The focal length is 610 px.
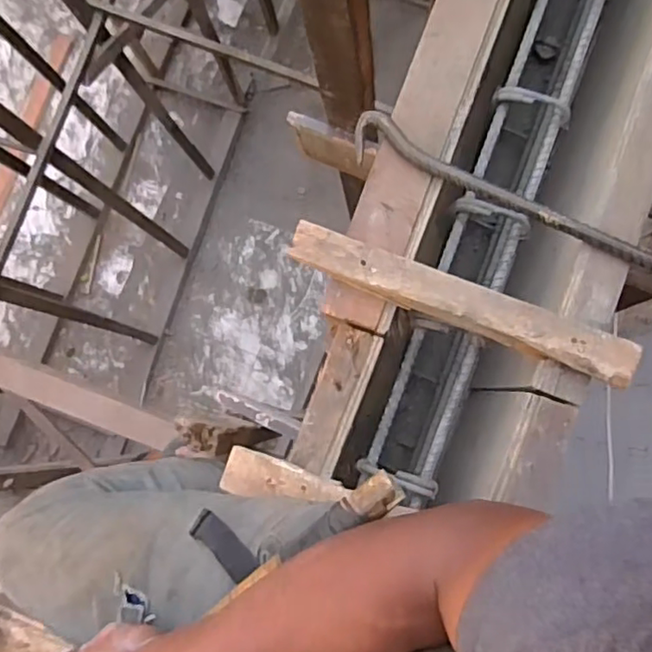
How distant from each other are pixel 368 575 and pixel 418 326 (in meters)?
0.330

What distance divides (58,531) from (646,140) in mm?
669

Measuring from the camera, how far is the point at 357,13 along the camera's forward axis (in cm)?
75.7

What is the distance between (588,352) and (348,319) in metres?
0.233

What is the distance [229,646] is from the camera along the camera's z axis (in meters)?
0.378

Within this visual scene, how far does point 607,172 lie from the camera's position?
1.971 feet

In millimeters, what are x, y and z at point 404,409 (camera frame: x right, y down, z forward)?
(132, 137, 978)

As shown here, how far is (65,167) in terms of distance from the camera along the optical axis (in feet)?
8.717

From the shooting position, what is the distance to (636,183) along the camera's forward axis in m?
0.592

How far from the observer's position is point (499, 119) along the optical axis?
0.663 m

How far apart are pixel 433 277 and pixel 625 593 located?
0.397 metres

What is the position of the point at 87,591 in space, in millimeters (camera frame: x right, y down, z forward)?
(-194, 220, 516)

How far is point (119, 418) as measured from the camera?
0.998 metres

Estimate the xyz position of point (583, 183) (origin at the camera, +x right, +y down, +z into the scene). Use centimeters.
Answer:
(30.3, -16.5, 69.6)

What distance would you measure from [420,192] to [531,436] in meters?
0.265

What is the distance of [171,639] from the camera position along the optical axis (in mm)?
409

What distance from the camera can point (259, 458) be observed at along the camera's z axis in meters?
0.606

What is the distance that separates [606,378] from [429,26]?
1.310 feet
